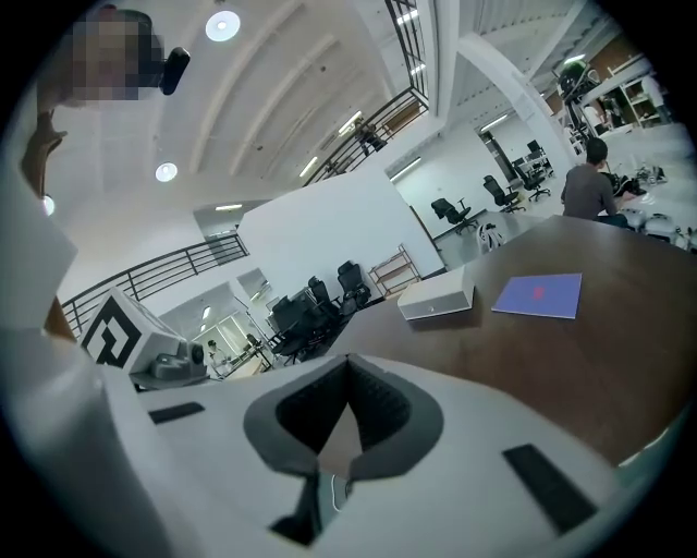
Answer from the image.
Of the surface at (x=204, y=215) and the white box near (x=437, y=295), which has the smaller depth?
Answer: The white box near (x=437, y=295) is nearer.
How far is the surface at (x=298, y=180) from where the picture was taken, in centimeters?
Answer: The surface at (x=298, y=180) sits about 740.5 centimeters away.
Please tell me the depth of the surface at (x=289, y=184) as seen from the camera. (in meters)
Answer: Somewhere near 7.325 meters.
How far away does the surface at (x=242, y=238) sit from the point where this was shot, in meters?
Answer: Roughly 4.332 meters.
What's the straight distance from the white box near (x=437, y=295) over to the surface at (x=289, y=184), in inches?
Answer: Looks like 350.2 inches.
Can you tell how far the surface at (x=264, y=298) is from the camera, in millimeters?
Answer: About 8024 millimeters from the camera.
